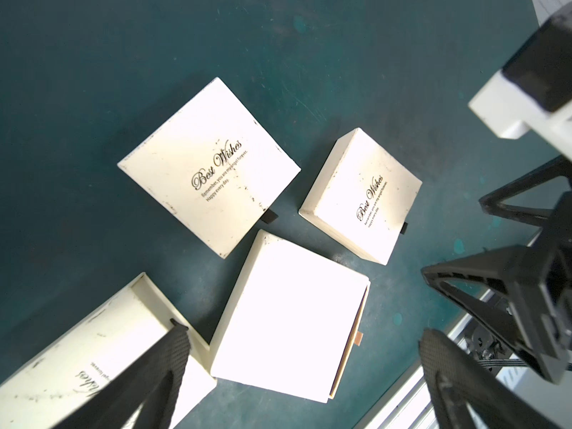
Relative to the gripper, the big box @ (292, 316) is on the left.
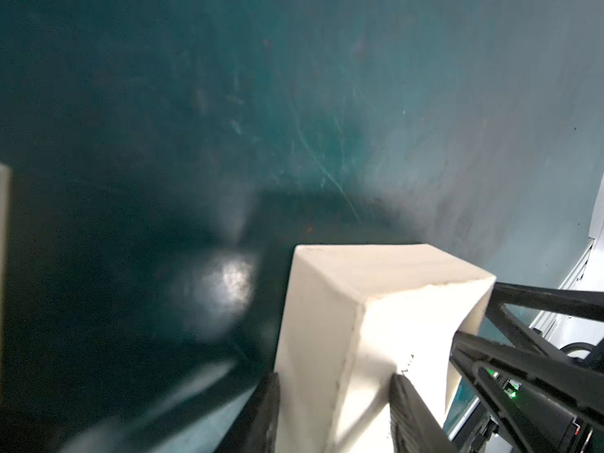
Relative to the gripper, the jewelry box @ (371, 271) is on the right.
